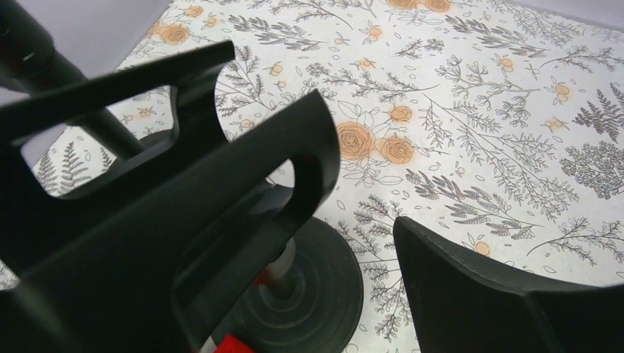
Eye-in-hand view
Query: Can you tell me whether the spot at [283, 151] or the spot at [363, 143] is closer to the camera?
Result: spot at [283, 151]
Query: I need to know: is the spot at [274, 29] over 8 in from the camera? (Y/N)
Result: Y.
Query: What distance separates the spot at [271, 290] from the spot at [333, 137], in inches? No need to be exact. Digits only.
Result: 6
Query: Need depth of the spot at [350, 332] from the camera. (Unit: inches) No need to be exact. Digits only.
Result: 8
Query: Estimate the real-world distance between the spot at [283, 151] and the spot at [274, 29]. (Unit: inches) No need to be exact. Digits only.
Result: 12
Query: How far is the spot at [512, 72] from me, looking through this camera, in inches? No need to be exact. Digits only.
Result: 12
